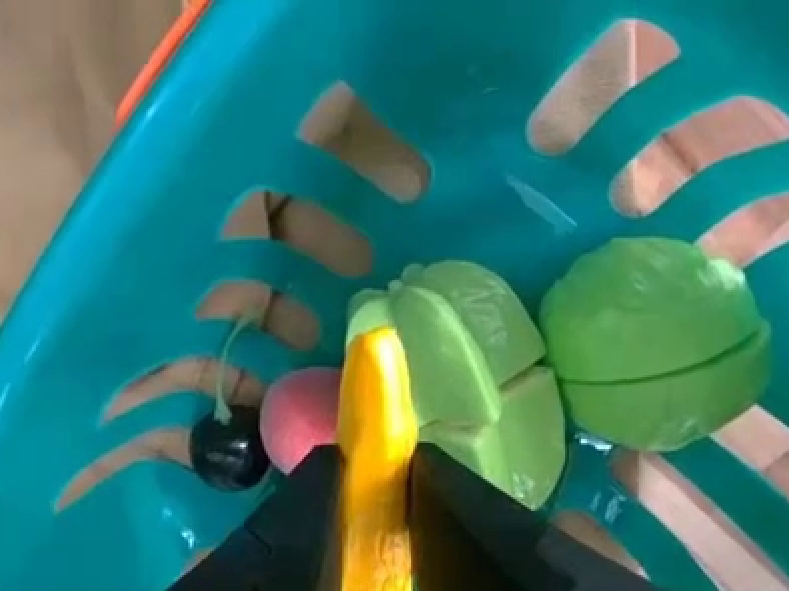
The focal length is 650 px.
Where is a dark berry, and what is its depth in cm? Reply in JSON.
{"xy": [232, 450], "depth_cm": 18.1}
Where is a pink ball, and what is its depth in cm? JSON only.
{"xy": [298, 416], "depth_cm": 16.6}
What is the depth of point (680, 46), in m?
0.154
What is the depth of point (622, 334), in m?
0.137
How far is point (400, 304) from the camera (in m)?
0.146
